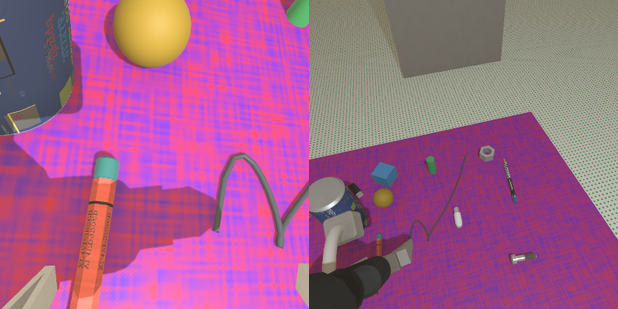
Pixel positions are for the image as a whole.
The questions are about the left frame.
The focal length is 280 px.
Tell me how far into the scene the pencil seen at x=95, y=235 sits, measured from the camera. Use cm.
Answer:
11.5
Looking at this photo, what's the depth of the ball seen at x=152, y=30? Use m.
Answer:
0.127
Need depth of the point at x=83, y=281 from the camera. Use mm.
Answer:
108
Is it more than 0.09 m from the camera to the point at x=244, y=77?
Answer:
yes
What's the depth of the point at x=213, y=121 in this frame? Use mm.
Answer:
157
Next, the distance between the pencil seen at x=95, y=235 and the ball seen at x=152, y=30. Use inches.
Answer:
3.7
